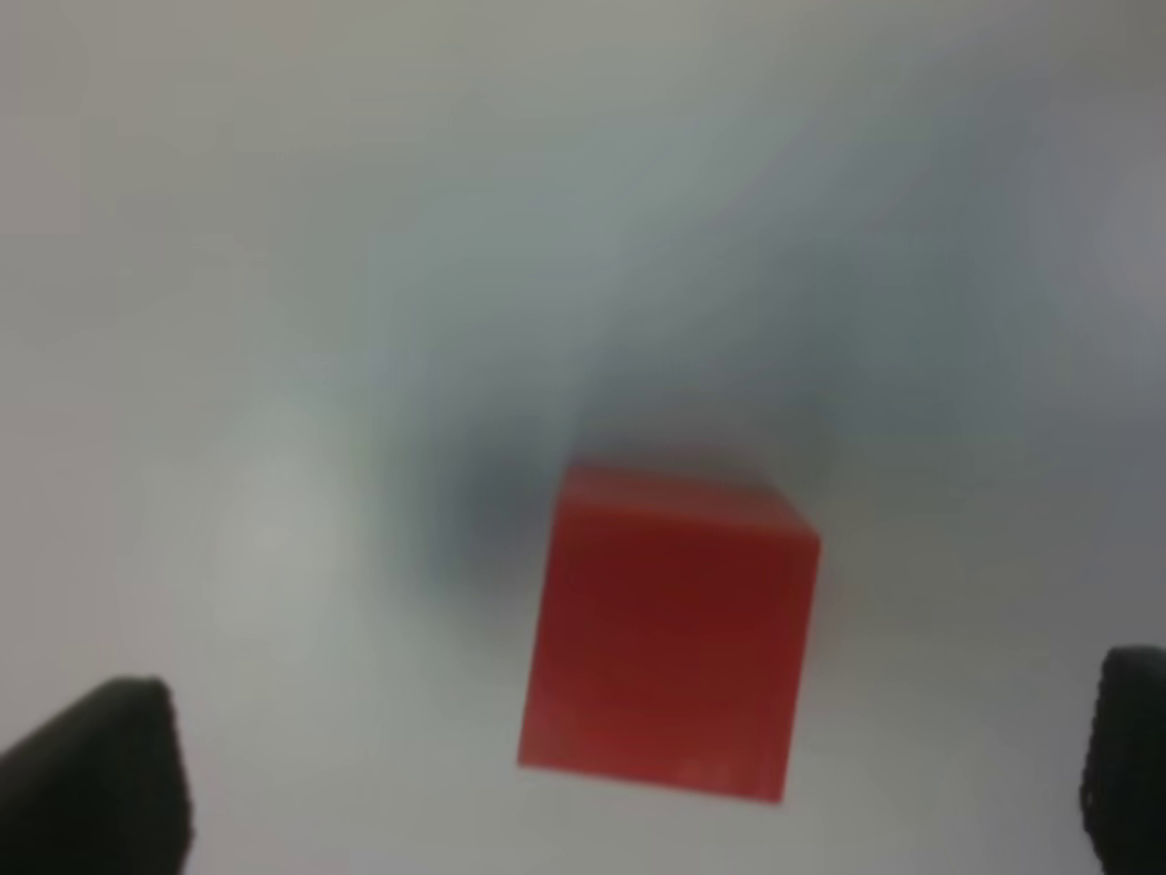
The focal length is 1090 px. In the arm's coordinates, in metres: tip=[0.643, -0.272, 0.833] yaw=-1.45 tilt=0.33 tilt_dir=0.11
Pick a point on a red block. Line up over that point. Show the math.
Red block: at (678, 597)
Where the gripper would land: (610, 641)
Gap right in the image ≈ 0.009 m
Gap up in the image ≈ 0.007 m
Image right, in the arm's axes = (cos(yaw), sin(yaw)) = (cos(-1.45), sin(-1.45)) = (0.121, -0.993)
Image up, in the arm's axes = (-sin(yaw), cos(yaw)) = (0.993, 0.121)
Move = gap right × image right + gap up × image up = 0.009 × (0.121, -0.993) + 0.007 × (0.993, 0.121) = (0.008, -0.008) m
Goal = tip + move = (0.643, -0.272) + (0.008, -0.008) = (0.651, -0.280) m
Distance to move = √(0.008² + (-0.008)²) = 0.011 m
Lined up already (within 0.02 m)? 0.011 < 0.02, so yes
